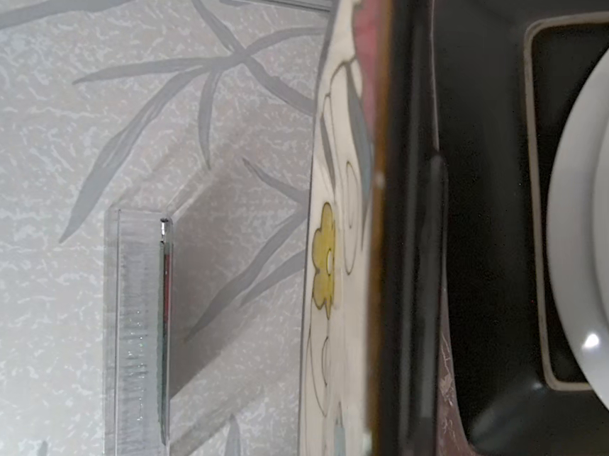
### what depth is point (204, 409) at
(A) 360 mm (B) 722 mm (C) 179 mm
(B) 722 mm

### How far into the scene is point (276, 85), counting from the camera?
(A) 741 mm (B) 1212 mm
(A) 741 mm

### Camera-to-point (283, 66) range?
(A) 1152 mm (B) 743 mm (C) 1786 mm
(B) 743 mm

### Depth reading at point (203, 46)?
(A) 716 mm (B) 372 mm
(A) 716 mm

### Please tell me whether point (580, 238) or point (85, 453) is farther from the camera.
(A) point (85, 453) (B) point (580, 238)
(A) point (85, 453)

